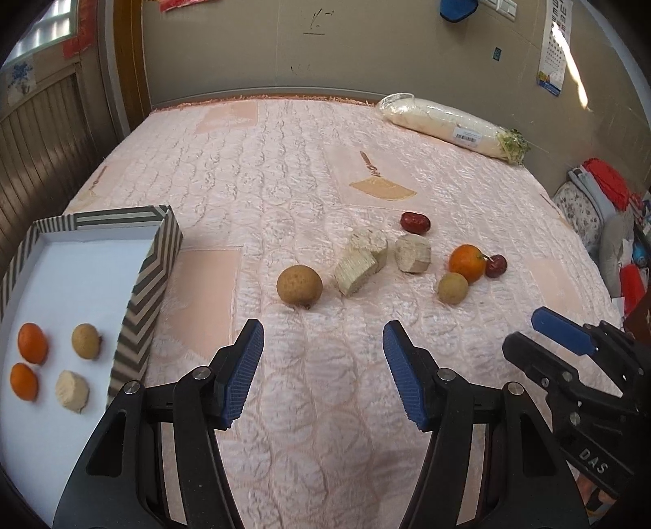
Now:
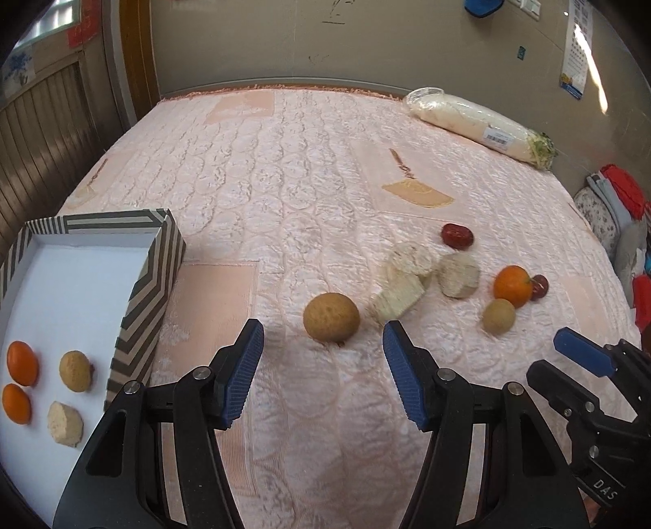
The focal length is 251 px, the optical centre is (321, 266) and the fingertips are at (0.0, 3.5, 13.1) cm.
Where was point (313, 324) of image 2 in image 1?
[283, 288]
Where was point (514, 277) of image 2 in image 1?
[465, 254]
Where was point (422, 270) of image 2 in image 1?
[376, 248]
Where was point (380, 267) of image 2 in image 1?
[343, 249]
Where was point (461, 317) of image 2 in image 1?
[416, 289]
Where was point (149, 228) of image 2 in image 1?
[152, 221]
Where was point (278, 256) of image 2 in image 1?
[258, 242]
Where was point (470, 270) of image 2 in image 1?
[420, 247]
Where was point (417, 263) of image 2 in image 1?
[372, 243]
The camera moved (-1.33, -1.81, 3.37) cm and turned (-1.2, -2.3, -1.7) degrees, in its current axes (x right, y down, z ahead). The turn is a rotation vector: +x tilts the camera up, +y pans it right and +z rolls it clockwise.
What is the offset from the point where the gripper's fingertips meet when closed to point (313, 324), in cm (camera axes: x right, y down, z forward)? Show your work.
Match in image 1: (283, 288)
Lens distortion: small
With the camera's turn undone = (283, 288) rotated by (1.2, 2.3, 1.7) degrees = (293, 282)
Parallax in y = 282 - 324 = -42 px
Pixels from centre = 282 - 266 = 16 px
Depth = (focal length * move down - pixels from centre * move ahead) / parallax = (251 * (-1.81) - 16 * 3.37) / (-42) = (-454.31 - 53.92) / (-42) = -508.23 / (-42) = 12.1 cm
Right of the camera = (x - centre x) * depth / focal length = (313 - 321) * 12.1 / 251 = -0.4 cm
Down from the camera = (y - centre y) * depth / focal length = (324 - 266) * 12.1 / 251 = 2.8 cm
Offset = (right, down, depth) - fingertips = (-0.4, 2.8, 12.1) - (0.0, 3.5, 13.1) = (-0.4, -0.7, -1.0) cm
Is that point where the fingertips would close? yes
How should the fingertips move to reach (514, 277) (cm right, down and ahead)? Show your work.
Match in image 1: (465, 254)
Lens distortion: too large to triangulate
Depth by eye ≈ 13.8 cm
Right of the camera ≈ 13.5 cm
Down from the camera ≈ 0.8 cm
Offset = (right, down, depth) - fingertips = (13.5, 0.8, 13.8) - (0.0, 3.5, 13.1) = (13.5, -2.7, 0.7) cm
Is that point where the fingertips would close? no
